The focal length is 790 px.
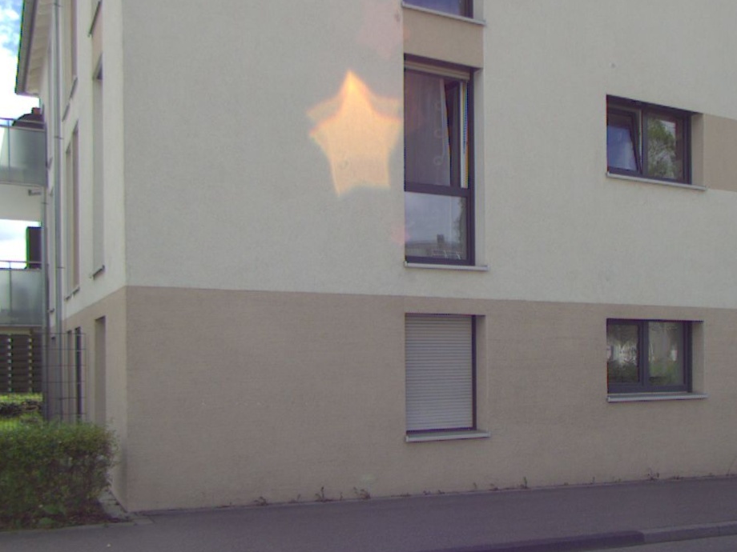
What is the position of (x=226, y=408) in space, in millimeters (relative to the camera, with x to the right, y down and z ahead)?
(-1435, 1289, 7965)

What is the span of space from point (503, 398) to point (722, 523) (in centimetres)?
286

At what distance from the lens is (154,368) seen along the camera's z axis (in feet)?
25.3

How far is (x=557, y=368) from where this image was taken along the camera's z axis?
32.3 feet

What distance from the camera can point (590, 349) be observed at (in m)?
10.1

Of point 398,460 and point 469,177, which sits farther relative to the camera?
point 469,177

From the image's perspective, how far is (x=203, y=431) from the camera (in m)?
7.86

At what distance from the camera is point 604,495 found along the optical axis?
27.6 ft

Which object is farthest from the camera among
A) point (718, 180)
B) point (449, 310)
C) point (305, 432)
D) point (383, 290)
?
point (718, 180)

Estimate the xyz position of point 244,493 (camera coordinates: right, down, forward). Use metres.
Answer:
(-1.26, 2.14, 7.99)

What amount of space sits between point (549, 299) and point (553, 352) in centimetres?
64

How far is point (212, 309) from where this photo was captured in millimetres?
8011

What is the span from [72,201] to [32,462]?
603 centimetres

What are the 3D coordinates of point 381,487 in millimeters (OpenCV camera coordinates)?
(151, 2270, 8631)

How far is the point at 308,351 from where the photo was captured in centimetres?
841

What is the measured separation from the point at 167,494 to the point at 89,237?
145 inches

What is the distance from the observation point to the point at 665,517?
7.38 m

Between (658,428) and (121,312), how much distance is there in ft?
23.4

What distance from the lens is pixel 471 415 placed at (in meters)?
9.38

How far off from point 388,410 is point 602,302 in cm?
340

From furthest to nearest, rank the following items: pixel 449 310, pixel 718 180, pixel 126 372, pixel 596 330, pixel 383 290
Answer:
pixel 718 180, pixel 596 330, pixel 449 310, pixel 383 290, pixel 126 372

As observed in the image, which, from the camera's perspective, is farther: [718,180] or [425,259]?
[718,180]

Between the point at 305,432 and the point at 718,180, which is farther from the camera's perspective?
the point at 718,180
